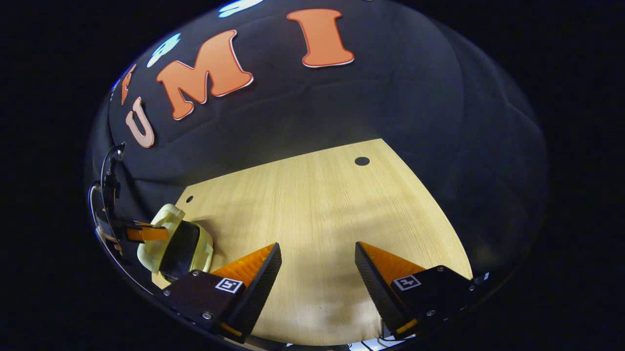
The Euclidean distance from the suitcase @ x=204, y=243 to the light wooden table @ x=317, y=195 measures 0.381 m.
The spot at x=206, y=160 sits 0.583 m from the camera.
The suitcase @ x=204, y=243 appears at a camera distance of 0.331 m.
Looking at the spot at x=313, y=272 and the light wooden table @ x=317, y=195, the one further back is the light wooden table @ x=317, y=195.
